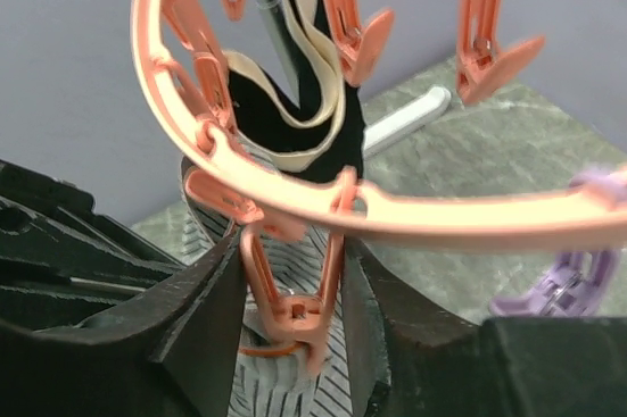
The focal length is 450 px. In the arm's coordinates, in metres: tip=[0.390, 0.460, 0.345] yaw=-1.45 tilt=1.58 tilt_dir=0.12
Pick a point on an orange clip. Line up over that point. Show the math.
Orange clip: pixel (364, 52)
Going straight down, the gripper lands at: (293, 241)
Gap right in the image ~ 0.031 m
Gap up in the image ~ 0.098 m
Image right, in the arm's axes = (cos(yaw), sin(yaw)) = (cos(-1.45), sin(-1.45)) = (0.121, -0.993)
Image up, in the arm's axes = (-sin(yaw), cos(yaw)) = (0.993, 0.121)
Move = gap right * image right + gap up * image up = 0.031 * (0.121, -0.993) + 0.098 * (0.993, 0.121) = (0.101, -0.019) m
Goal = tip + move = (0.390, 0.460) + (0.101, -0.019) = (0.491, 0.441) m
Distance to move = sqrt(0.101**2 + (-0.019)**2) = 0.103 m
Lined up already (within 0.02 m)? 0.103 >= 0.02, so no
